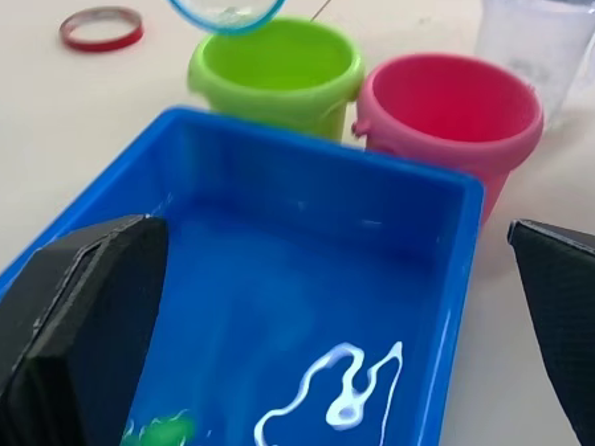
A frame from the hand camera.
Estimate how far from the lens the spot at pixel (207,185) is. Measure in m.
0.347 m
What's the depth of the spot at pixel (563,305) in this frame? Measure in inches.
3.1 in
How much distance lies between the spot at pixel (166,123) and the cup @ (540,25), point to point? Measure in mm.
274 mm
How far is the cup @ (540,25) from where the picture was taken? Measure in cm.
36.3 cm
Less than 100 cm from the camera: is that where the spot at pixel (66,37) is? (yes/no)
Yes
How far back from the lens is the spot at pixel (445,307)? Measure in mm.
222 mm
